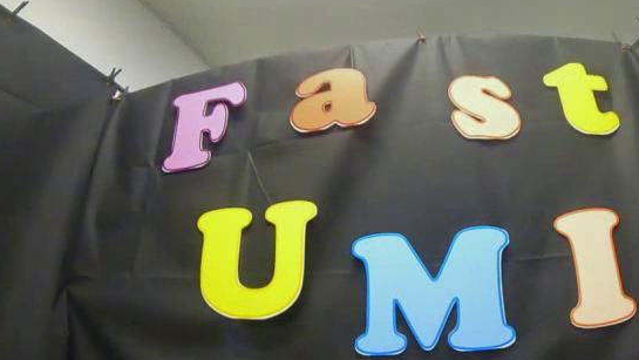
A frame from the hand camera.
[INFO] sensor-to-surface at (604, 314) distance (inches): 22.2
[INFO] the surface at (294, 222) depth (from camera) (inches): 34.9
[INFO] closer: the surface at (380, 9) or the surface at (529, 282): surface at (529, 282)
[INFO] lens-to-surface at (68, 226) distance (inches): 40.5
[INFO] the surface at (235, 28) z-depth (inches): 99.6
[INFO] depth reading for the surface at (379, 93) (inches): 40.2
